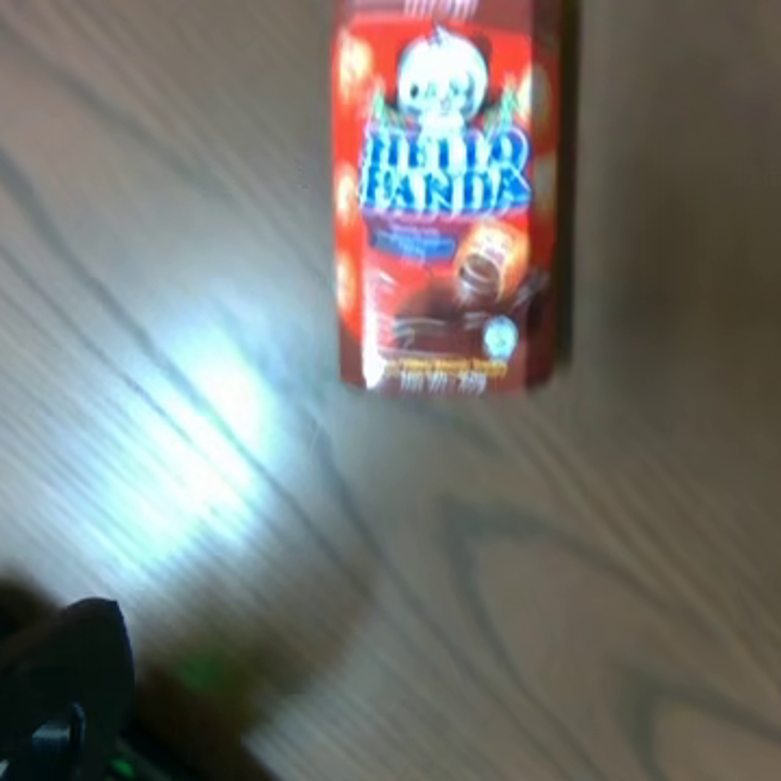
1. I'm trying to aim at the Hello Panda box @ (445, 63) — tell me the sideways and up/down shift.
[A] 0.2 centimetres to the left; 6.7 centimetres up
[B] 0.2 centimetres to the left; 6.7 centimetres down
[A] 0.2 centimetres to the left; 6.7 centimetres up
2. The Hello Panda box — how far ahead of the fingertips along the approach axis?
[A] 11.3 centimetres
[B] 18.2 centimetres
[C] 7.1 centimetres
[B] 18.2 centimetres
